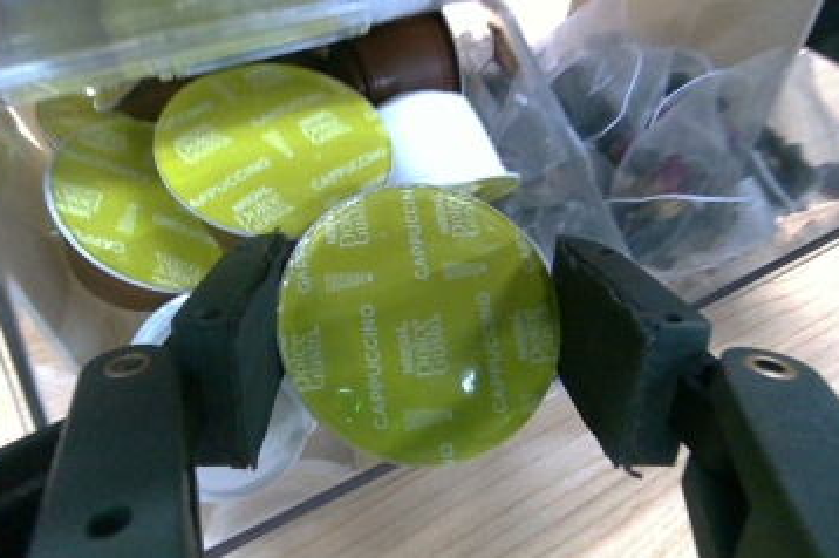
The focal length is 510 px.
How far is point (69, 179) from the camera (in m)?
0.115
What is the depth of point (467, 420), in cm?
8.4
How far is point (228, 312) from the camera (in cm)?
7.2
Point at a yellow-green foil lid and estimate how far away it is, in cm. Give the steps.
Location: (418, 322)
Edge pixels: (280, 325), (558, 325)
Span in the image = 558 - 280 = 278 px
Actual span ≈ 4.8 cm
Distance = focal length · actual span / span in the image = 510 · 4.8 / 278 = 8.8 cm
